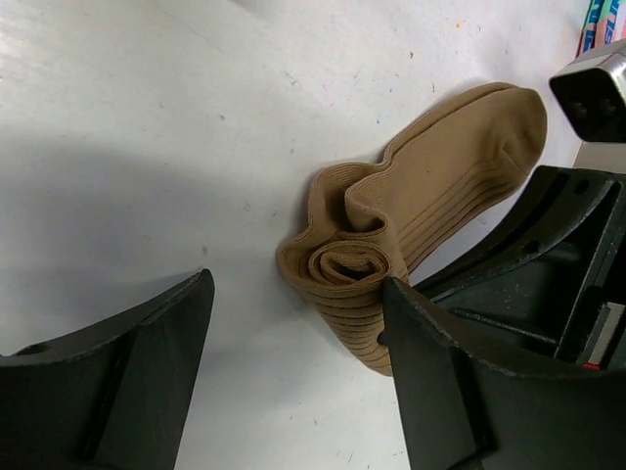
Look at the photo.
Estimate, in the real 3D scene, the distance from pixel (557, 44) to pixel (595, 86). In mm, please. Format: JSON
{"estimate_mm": 149}
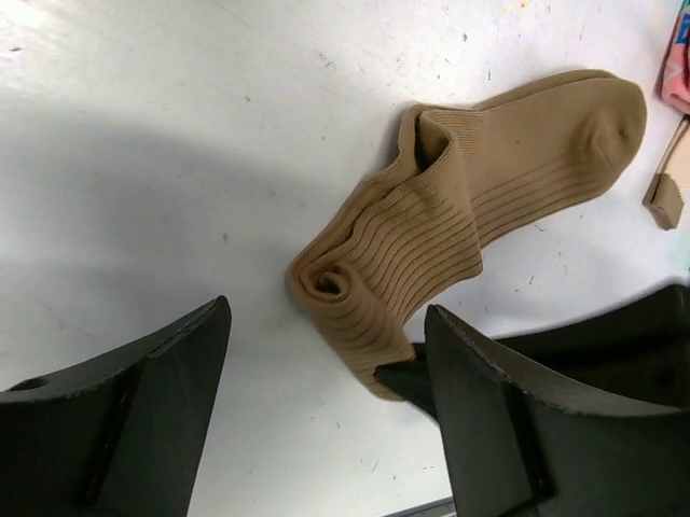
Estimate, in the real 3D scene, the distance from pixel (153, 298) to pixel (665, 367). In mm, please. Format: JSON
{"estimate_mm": 168}
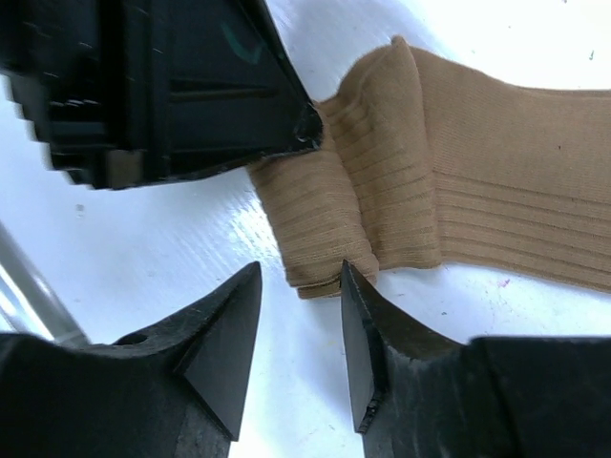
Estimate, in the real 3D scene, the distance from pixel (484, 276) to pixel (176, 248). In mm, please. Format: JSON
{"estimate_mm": 150}
